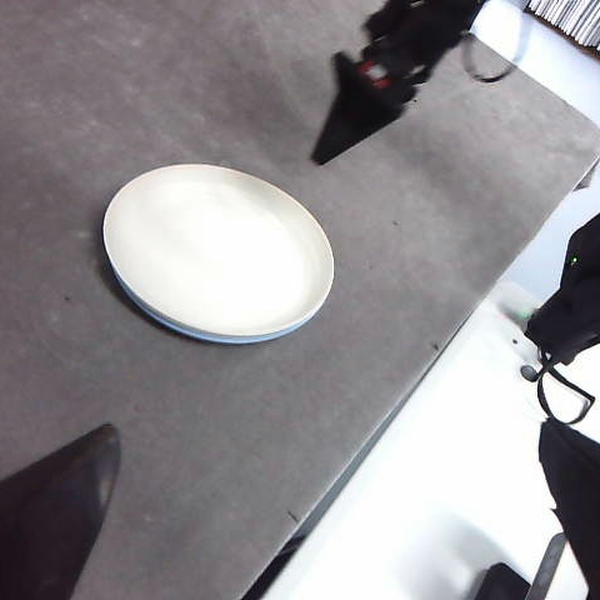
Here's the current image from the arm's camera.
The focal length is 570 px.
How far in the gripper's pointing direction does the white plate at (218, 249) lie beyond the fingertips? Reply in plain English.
The along-axis distance from the fingertips to the white plate at (218, 249) works out to 41.2 cm.

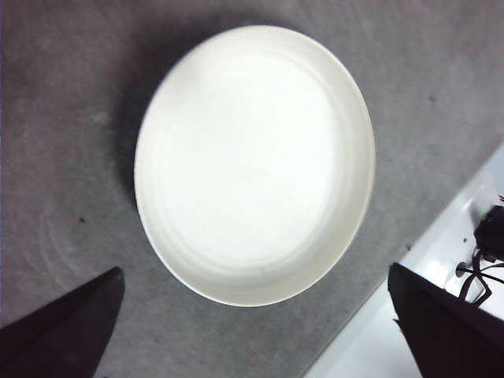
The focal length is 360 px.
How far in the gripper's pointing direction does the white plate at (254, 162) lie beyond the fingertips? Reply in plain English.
The along-axis distance from the fingertips to the white plate at (254, 162) works out to 17.3 cm.

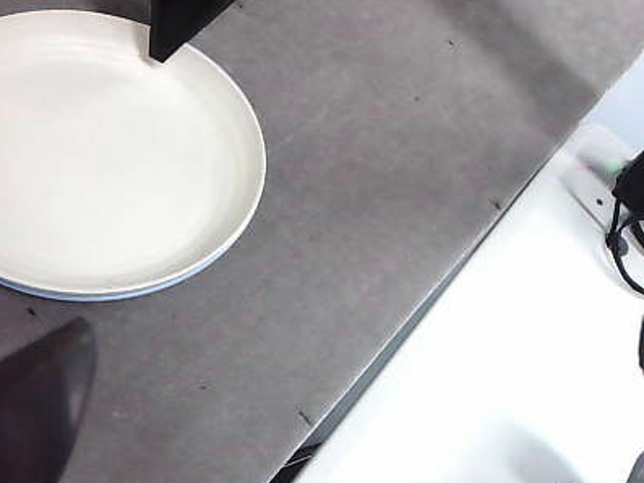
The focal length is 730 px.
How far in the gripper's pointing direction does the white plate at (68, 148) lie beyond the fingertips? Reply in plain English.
The along-axis distance from the fingertips to the white plate at (68, 148) works out to 32.5 cm.

